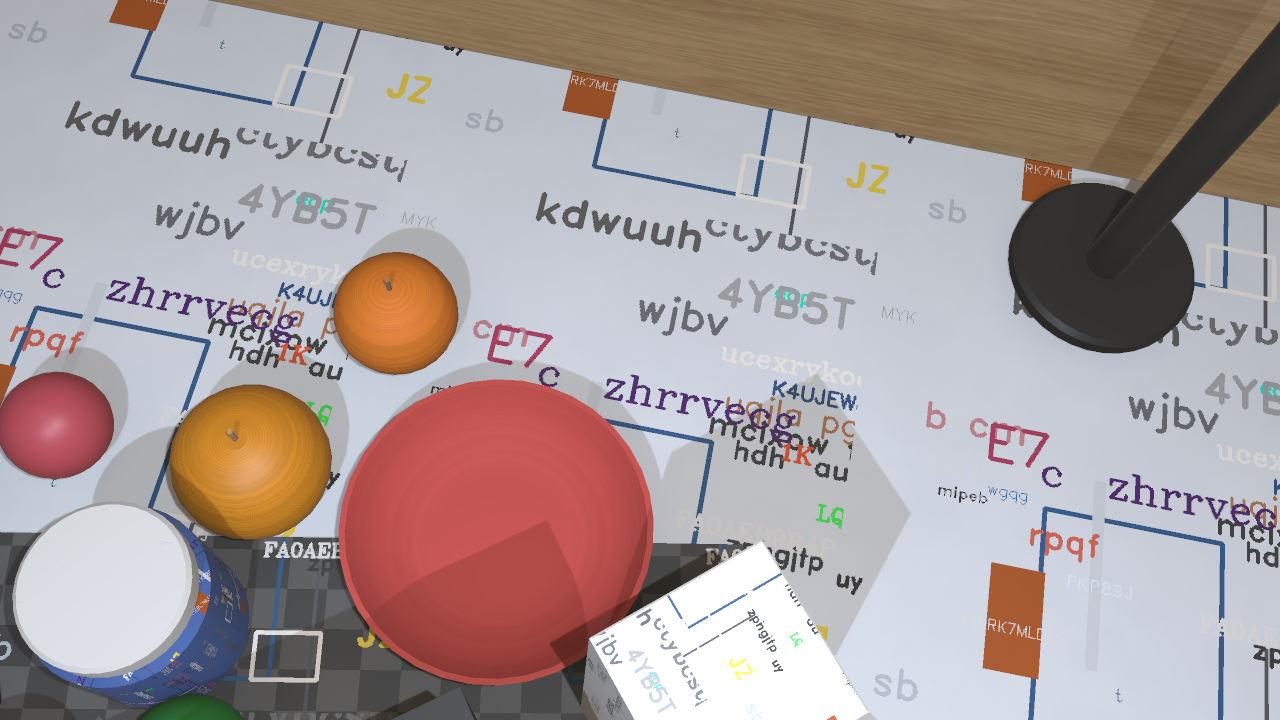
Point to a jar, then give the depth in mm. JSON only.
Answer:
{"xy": [130, 605], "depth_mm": 528}

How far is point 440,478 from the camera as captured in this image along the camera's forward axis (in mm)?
655

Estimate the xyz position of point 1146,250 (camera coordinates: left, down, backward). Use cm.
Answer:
(-28.9, -6.2, -72.2)

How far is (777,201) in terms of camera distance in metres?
0.736

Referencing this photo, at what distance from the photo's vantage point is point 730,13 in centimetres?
160.3

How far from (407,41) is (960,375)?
381 millimetres

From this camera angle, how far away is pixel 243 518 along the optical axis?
59.3 centimetres

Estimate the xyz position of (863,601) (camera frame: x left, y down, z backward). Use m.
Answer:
(-0.115, 0.124, -0.650)

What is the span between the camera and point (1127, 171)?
1548 mm

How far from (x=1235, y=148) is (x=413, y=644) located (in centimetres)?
45.0

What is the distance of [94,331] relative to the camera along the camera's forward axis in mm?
681

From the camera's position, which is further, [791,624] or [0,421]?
[0,421]

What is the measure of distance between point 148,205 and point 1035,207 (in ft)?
1.653

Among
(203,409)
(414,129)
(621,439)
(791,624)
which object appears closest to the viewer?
(791,624)

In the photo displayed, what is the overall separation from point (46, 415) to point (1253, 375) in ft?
2.093

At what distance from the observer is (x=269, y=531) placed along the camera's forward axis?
1.990 feet

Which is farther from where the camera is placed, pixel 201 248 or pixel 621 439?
pixel 201 248

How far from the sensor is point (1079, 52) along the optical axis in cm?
161.2
